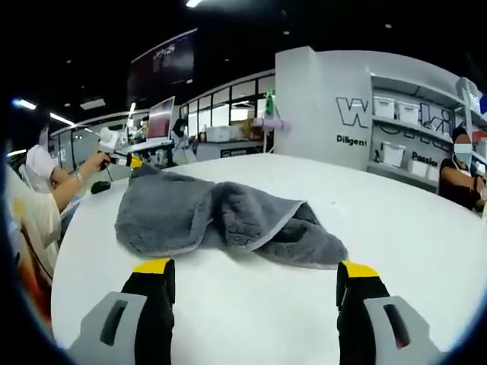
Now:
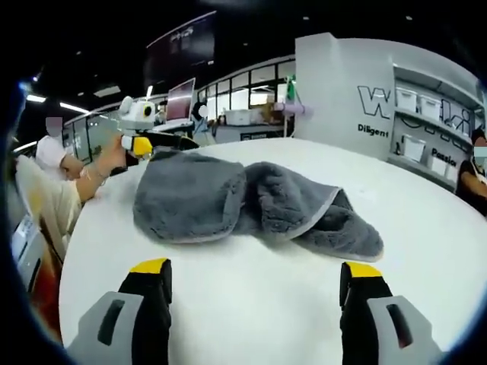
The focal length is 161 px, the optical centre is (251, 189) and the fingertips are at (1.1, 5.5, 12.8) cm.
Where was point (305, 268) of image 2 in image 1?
[268, 278]
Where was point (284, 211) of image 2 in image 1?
[243, 226]
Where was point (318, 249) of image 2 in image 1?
[278, 259]
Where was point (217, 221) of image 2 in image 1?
[186, 236]
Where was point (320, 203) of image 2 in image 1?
[280, 217]
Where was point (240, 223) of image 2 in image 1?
[206, 237]
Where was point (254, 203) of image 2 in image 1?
[220, 219]
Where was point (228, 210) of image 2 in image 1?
[195, 226]
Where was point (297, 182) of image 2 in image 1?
[259, 198]
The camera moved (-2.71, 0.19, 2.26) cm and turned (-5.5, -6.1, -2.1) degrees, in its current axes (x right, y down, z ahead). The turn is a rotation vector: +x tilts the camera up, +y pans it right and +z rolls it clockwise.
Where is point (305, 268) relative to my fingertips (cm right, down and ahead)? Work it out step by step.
Same point in image 1: (268, 278)
Lens distortion: too large to triangulate
Estimated depth ≈ 15.5 cm
Right of the camera ≈ 5.9 cm
Down from the camera ≈ 8.7 cm
From the fingertips = (right, down, depth) - fingertips = (5.9, 8.7, 15.5) - (1.1, 5.5, 12.8) = (4.8, 3.2, 2.7) cm
Is that point where the fingertips would close? no
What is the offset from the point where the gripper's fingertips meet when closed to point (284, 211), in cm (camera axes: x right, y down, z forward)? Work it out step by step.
Same point in image 1: (243, 226)
Lens distortion: small
Corrected for the turn = (243, 226) rotated by (5.5, 6.1, 2.1) degrees = (259, 210)
Disparity in x = 259 - 284 = -25 px
Pixels from centre = 259 - 251 = 8 px
Depth = (focal length × move right - pixels from centre × move ahead) / disparity = (161 × (-2.71) - 8 × 2.26) / (-25) = (-436.31 - 18.08) / (-25) = -454.39 / (-25) = 18.2 cm
Right of the camera = (x - centre x) × depth / focal length = (284 - 251) × 18.2 / 161 = 3.7 cm
Down from the camera = (y - centre y) × depth / focal length = (211 - 189) × 18.2 / 161 = 2.5 cm
From the fingertips = (right, down, depth) - fingertips = (3.7, 2.5, 18.2) - (1.1, 5.5, 12.8) = (2.6, -3.0, 5.4) cm
Is that point where the fingertips would close? no
